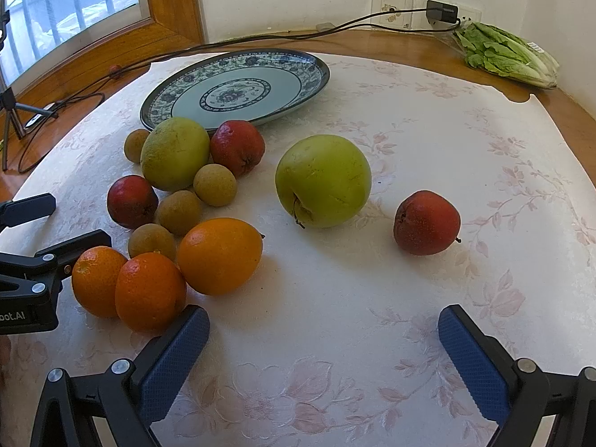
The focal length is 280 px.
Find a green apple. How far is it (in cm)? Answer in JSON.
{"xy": [322, 179], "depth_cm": 11.6}
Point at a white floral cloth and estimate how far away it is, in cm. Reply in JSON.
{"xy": [325, 393], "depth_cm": 9.5}
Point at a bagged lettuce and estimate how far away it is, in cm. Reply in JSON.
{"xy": [491, 48], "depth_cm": 32.9}
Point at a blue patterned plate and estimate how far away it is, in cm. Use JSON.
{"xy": [255, 86], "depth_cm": 23.6}
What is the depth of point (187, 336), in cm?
8.7
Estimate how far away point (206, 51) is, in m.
0.381
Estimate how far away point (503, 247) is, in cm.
13.4
